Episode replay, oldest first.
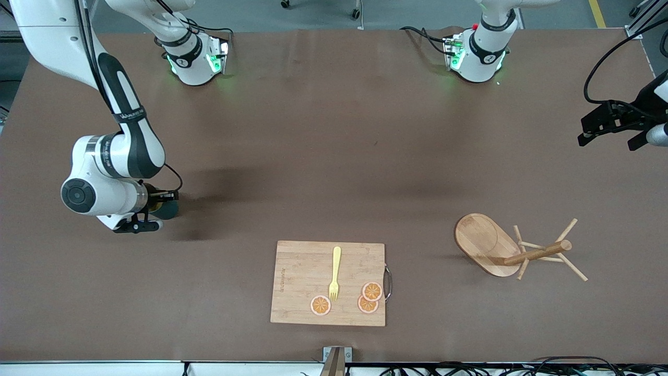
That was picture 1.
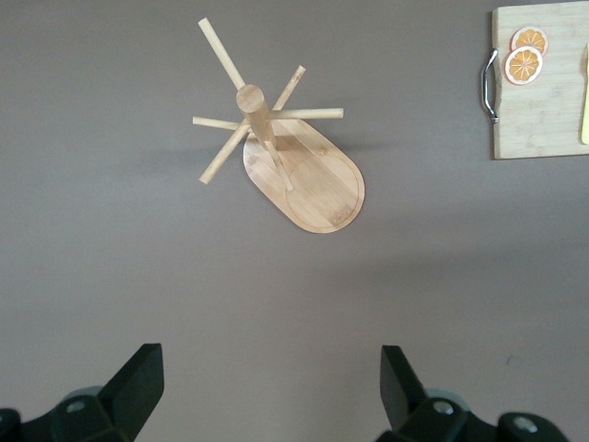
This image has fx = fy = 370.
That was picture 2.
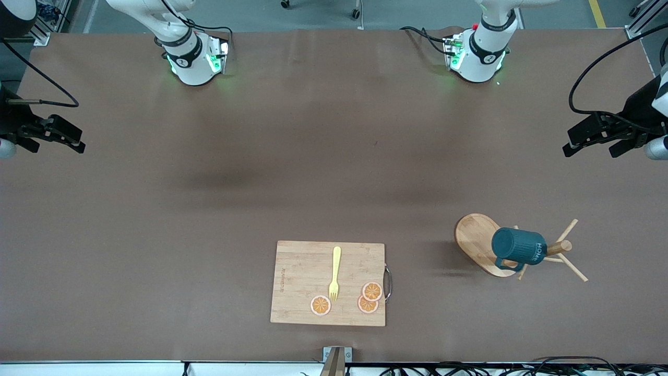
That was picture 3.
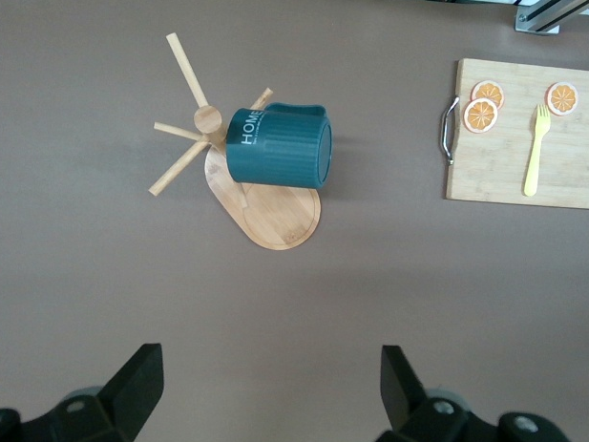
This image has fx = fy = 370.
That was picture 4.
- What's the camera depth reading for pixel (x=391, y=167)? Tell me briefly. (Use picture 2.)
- Somewhere near 61.8 cm.
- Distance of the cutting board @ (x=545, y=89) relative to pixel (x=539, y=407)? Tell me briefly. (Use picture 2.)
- Close to 55.1 cm.
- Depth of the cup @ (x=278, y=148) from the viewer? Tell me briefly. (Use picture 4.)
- Depth: 37.0 cm.
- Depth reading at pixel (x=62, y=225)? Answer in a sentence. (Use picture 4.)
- I'd say 59.8 cm.
